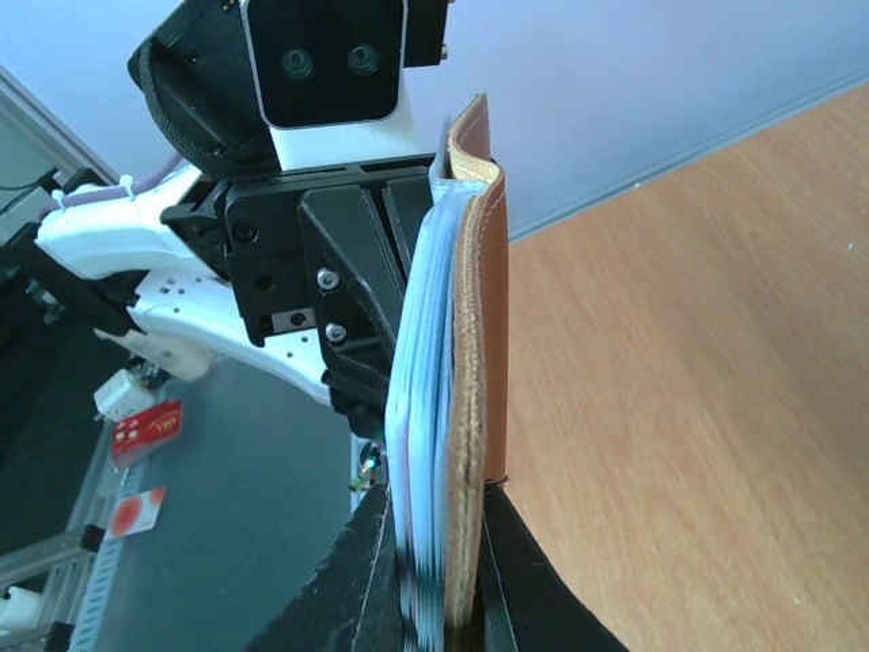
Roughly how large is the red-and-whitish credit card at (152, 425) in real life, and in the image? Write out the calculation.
True span ≈ 11.4 cm
Opposite edges: (111, 453), (181, 406)
Span in the image = √((181 − 111)² + (453 − 406)²) = 84 px
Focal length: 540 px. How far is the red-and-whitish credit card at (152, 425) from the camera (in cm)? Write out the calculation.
Depth = focal length × true span / span in the image = 540 × 11.4 / 84 = 73.3 cm
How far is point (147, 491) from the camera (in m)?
0.699
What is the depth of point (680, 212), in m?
0.586
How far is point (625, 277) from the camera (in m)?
0.567
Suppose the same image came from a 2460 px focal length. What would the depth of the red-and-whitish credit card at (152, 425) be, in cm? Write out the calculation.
Depth = focal length × true span / span in the image = 2460 × 11.4 / 84 = 333.9 cm
